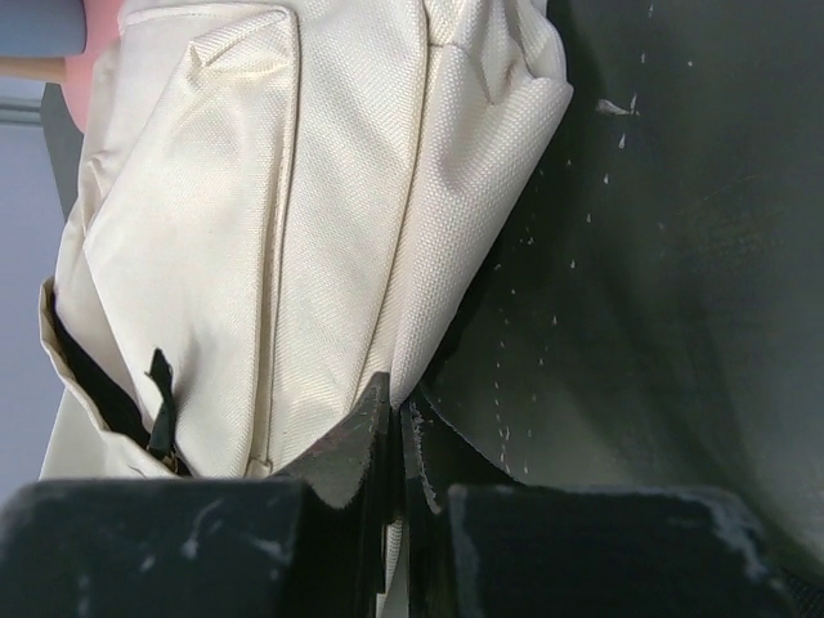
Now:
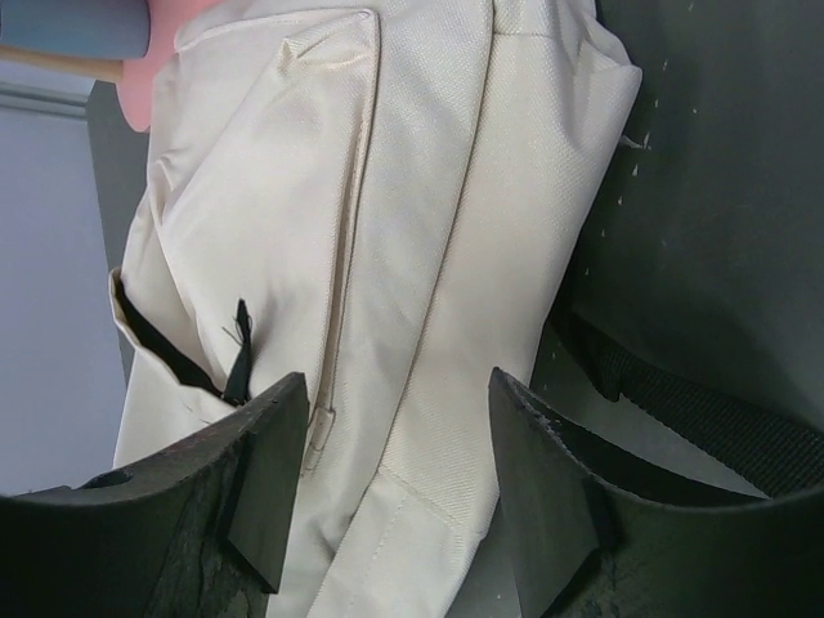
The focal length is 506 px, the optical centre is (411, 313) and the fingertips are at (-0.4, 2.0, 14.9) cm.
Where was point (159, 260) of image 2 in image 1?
[88, 277]
